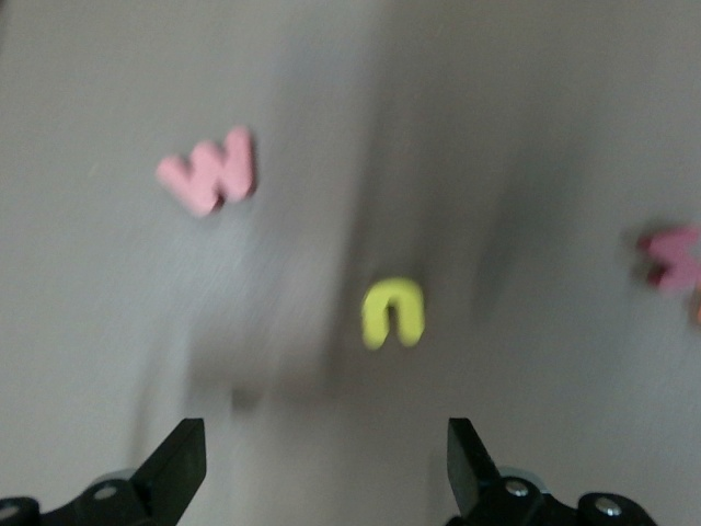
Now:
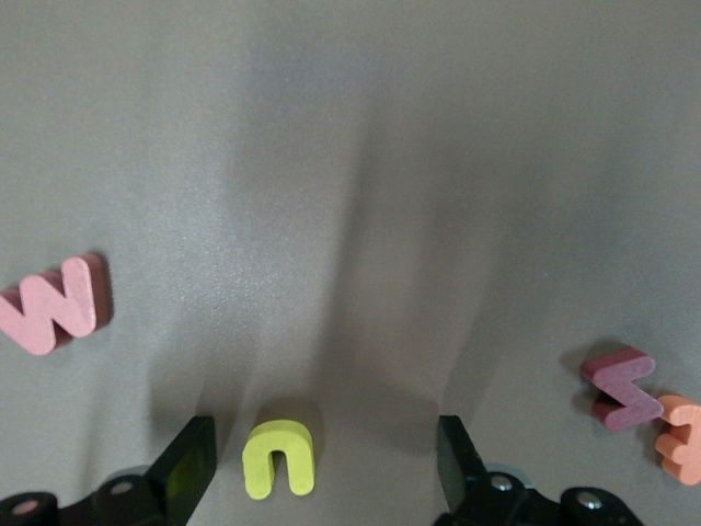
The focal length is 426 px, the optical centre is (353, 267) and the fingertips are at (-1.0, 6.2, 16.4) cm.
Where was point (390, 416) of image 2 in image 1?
[480, 281]
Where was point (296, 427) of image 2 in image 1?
[407, 286]
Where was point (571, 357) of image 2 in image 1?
[629, 234]
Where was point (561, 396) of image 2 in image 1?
[621, 267]
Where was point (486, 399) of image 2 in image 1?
[557, 269]
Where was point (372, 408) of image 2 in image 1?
[467, 272]
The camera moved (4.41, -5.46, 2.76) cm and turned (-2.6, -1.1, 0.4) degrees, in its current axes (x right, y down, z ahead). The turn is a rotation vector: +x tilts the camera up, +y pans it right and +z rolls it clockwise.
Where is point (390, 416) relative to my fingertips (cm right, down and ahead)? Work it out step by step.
In image 1: (480, 281)
Lens distortion: small
Corrected for the turn = (480, 281) rotated by (2.6, 1.1, -0.4) degrees = (489, 261)
Parallax in y = 261 − 416 = -155 px
Pixels from centre = 261 − 267 = -6 px
Depth = (focal length × move down − pixels from centre × move ahead) ÷ parallax = (426 × (-5.46) − (-6) × 2.76) ÷ (-155) = (-2325.96 − (-16.56)) ÷ (-155) = -2309.4 ÷ (-155) = 14.9 cm
Right of the camera = (x − centre x) × depth ÷ focal length = (390 − 353) × 14.9 ÷ 426 = 1.3 cm
Down from the camera = (y − centre y) × depth ÷ focal length = (416 − 267) × 14.9 ÷ 426 = 5.2 cm
From the fingertips = (right, down, depth) − fingertips = (1.3, 5.2, 14.9) − (-1.0, 6.2, 16.4) = (2.3, -1.0, -1.5) cm
Between the fingers? maybe
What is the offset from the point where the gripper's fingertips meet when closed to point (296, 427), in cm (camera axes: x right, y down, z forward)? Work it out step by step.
In image 1: (407, 286)
Lens distortion: small
Corrected for the turn = (407, 286) rotated by (2.6, 1.1, -0.4) degrees = (415, 266)
Parallax in y = 266 − 427 = -161 px
Pixels from centre = 266 − 267 = -1 px
Depth = (focal length × move down − pixels from centre × move ahead) ÷ parallax = (426 × (-5.46) − (-1) × 2.76) ÷ (-161) = (-2325.96 − (-2.76)) ÷ (-161) = -2323.2 ÷ (-161) = 14.4 cm
Right of the camera = (x − centre x) × depth ÷ focal length = (296 − 353) × 14.4 ÷ 426 = -1.9 cm
Down from the camera = (y − centre y) × depth ÷ focal length = (427 − 267) × 14.4 ÷ 426 = 5.4 cm
From the fingertips = (right, down, depth) − fingertips = (-1.9, 5.4, 14.4) − (-1.0, 6.2, 16.4) = (-0.9, -0.8, -2.0) cm
Between the fingers? yes
